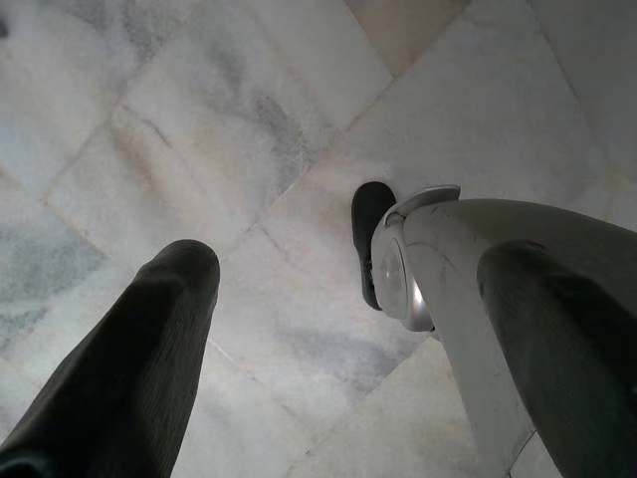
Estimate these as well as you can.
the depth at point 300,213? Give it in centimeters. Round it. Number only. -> 59
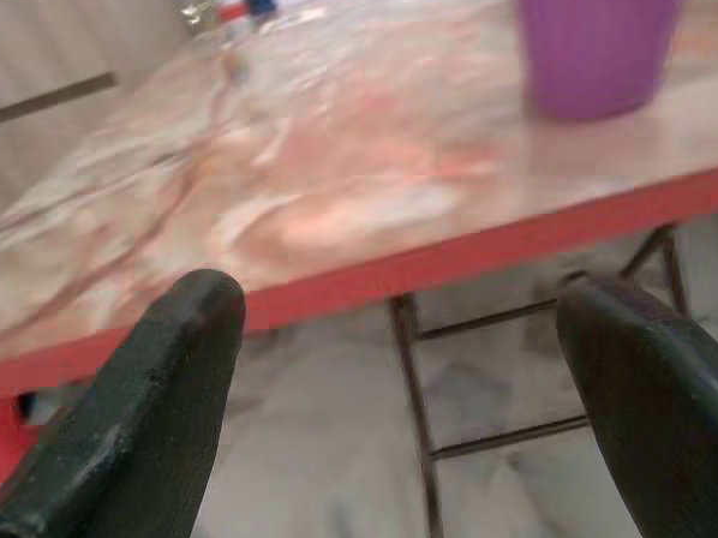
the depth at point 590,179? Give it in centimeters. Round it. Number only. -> 21
